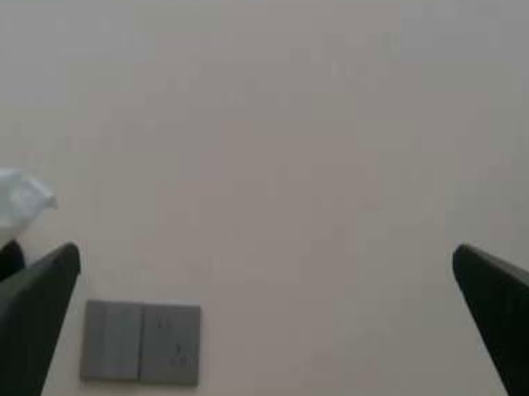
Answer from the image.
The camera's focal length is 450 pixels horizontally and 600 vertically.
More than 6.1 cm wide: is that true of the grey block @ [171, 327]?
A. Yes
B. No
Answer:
A
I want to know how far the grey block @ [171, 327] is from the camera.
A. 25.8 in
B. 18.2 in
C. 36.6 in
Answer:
A
